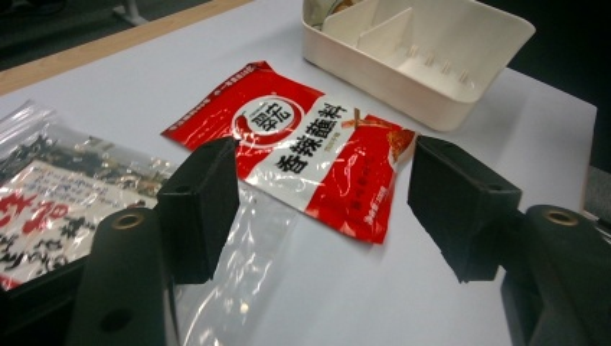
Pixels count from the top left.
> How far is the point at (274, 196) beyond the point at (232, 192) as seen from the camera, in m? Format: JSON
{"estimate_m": 0.166}
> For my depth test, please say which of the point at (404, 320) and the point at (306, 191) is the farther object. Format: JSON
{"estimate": "point at (306, 191)"}
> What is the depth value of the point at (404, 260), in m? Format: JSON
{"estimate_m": 0.244}
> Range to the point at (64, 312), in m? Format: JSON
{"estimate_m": 0.062}
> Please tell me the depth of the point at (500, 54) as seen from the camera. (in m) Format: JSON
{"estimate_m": 0.368}
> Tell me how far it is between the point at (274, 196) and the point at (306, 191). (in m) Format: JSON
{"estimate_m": 0.027}
